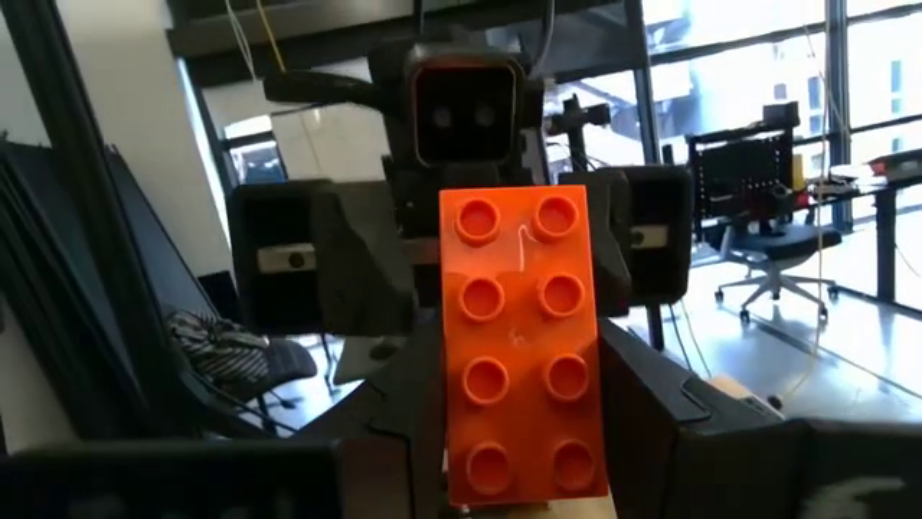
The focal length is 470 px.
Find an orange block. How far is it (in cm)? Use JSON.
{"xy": [526, 444], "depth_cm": 9.2}
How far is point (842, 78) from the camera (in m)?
3.396
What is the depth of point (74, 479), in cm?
3.6
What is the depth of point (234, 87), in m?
3.232
